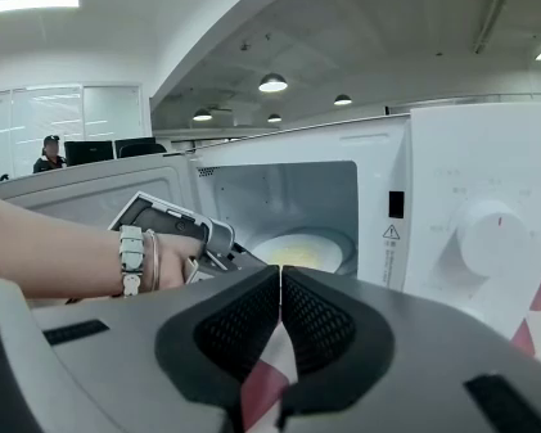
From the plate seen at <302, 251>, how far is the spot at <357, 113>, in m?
Around 6.046 m
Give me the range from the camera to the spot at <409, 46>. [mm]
Around 2662 mm
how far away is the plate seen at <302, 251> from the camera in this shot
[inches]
Around 13.1 in
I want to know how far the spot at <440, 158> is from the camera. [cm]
Around 8.3 cm
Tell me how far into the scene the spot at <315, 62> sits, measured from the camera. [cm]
Around 357.4 cm
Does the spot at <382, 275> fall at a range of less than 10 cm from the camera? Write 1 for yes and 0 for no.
0
